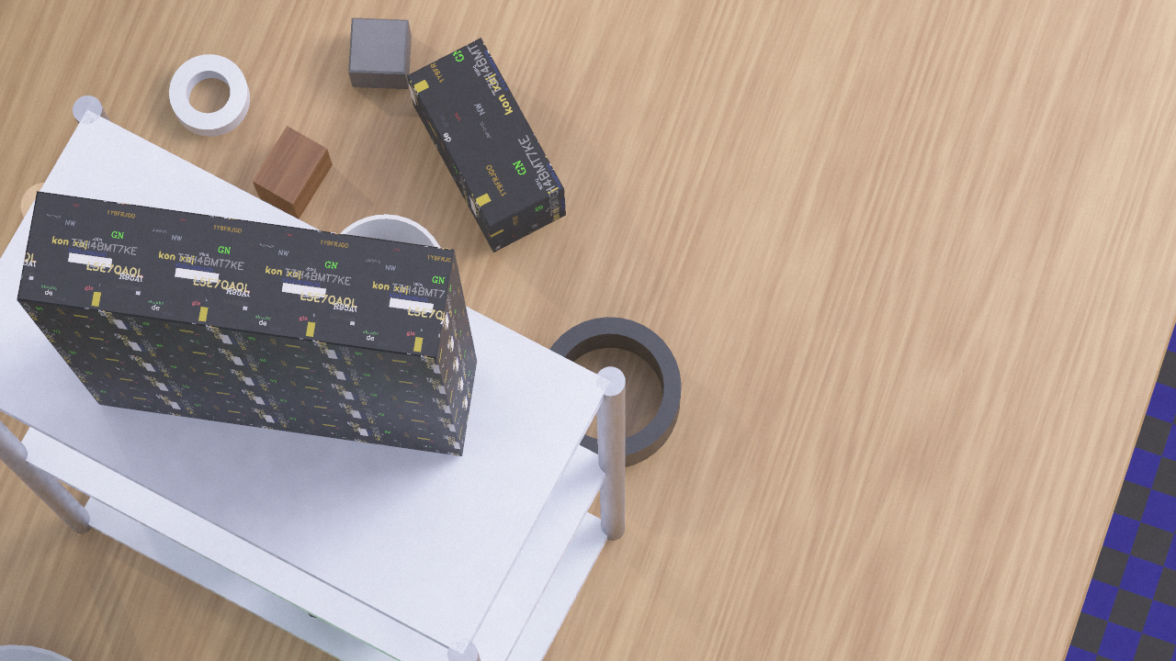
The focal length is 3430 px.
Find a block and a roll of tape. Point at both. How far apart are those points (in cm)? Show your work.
Block: at (379, 53), depth ≈ 245.6 cm
Roll of tape: at (200, 72), depth ≈ 247.9 cm
Difference across the image ≈ 13.1 cm
Depth difference = 247.9 − 245.6 = 2.3 cm
Total distance = √(difference across the image² + depth difference²) = √(13.1² + 2.3²) = 13.3 cm
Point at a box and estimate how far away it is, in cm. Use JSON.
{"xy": [254, 321], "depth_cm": 163.8}
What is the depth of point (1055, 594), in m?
2.410
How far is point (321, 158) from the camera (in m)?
2.436
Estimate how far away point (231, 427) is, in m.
1.899
